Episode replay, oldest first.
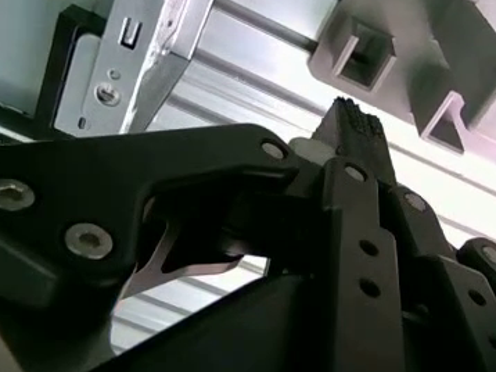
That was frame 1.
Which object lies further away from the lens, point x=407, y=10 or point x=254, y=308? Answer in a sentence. That would be point x=407, y=10.
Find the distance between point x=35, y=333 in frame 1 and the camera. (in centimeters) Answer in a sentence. Point x=35, y=333 in frame 1 sits about 7.6 cm away.
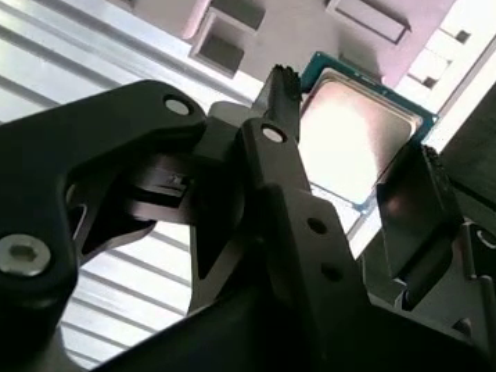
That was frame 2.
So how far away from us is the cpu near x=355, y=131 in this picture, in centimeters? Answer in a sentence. The cpu near x=355, y=131 sits about 14.5 cm away.
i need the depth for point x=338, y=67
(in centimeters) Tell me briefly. Close to 14.0 cm.
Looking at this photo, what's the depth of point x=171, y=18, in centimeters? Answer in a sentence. It's about 24.0 cm away.
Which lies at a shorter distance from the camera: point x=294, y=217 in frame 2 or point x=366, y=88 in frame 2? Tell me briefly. Should be point x=294, y=217 in frame 2.
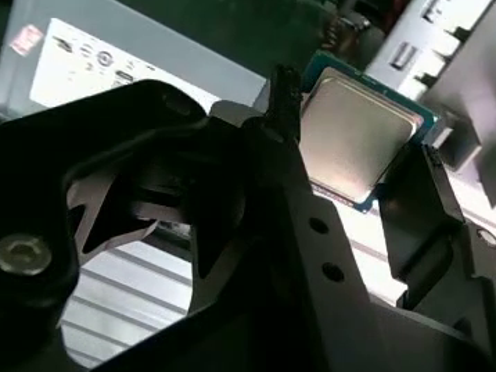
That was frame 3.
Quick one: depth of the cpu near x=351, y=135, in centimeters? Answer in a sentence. That's 14.6 cm.
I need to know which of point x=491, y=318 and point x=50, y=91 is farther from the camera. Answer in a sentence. That's point x=50, y=91.
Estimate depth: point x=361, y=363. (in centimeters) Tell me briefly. 6.6 cm or so.
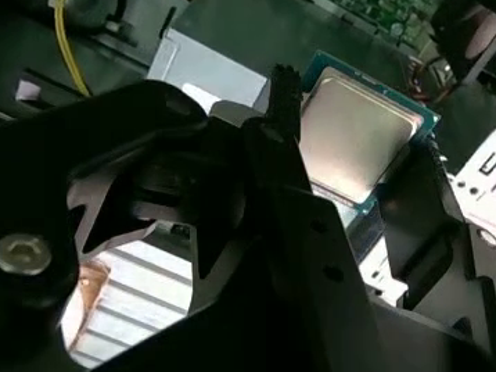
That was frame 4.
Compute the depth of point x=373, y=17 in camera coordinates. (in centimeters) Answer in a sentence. It's 35.3 cm away.
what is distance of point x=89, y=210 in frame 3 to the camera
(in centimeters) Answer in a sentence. Point x=89, y=210 in frame 3 sits about 9.4 cm away.
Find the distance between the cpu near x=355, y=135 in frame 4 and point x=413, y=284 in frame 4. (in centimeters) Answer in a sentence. It's about 4.4 cm.
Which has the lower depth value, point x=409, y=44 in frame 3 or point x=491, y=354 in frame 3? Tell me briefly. Going with point x=491, y=354 in frame 3.
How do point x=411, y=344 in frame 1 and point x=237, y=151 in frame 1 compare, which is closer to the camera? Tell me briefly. Closer: point x=411, y=344 in frame 1
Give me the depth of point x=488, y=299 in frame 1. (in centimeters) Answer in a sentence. I'd estimate 9.2 cm.
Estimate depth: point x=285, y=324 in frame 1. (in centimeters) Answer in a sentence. It's 8.0 cm away.
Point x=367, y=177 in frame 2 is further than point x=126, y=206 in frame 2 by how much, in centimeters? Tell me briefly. 4.4 cm more distance.
